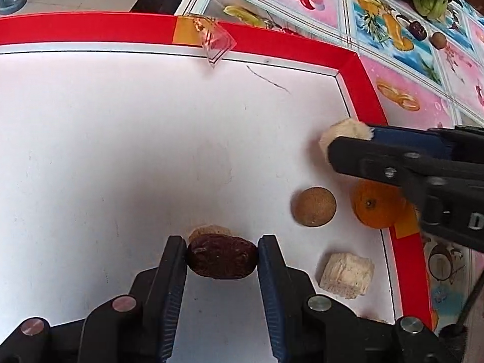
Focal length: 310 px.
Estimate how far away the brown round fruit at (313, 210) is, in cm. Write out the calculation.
Real size ~ 2.2 cm
Endpoints: (313, 186), (313, 227)
Size in pixels = 227 - 186 = 41 px
Distance = focal length * real size / size in pixels = 310 * 2.2 / 41 = 16.6 cm
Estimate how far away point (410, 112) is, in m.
0.245
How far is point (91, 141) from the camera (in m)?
0.151
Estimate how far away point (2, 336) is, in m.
0.102
